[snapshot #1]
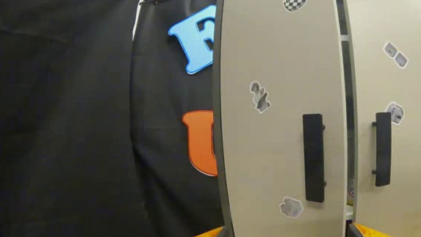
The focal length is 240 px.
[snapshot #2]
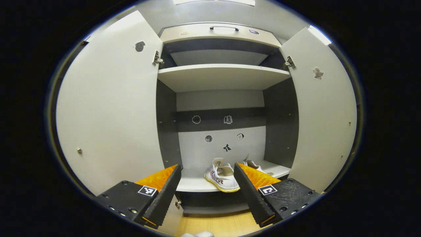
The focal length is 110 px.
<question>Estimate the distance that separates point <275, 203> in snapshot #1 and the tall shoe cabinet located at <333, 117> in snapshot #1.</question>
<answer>~20.3 cm</answer>
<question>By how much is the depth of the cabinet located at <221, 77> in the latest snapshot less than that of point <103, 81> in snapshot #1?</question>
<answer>62.4 cm</answer>
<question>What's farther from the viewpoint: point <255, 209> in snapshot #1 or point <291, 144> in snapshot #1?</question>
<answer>point <255, 209> in snapshot #1</answer>
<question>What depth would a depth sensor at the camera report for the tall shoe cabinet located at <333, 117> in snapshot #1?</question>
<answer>~29.5 cm</answer>
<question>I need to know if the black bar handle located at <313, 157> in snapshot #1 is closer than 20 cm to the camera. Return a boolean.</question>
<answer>false</answer>
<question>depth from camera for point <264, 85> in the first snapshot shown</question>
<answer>~39.6 cm</answer>
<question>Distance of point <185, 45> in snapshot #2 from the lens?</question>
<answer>~30.9 cm</answer>
